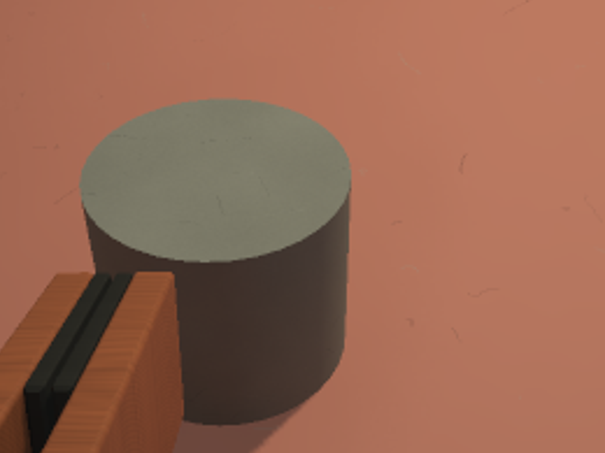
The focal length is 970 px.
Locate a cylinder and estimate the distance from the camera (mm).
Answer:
(231, 245), 207 mm

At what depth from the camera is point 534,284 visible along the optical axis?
276 millimetres

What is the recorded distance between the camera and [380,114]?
0.342 meters

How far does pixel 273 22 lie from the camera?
393mm

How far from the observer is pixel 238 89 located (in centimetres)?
35.5

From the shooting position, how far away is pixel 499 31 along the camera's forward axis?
0.388 metres

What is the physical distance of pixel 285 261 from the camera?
0.685 ft
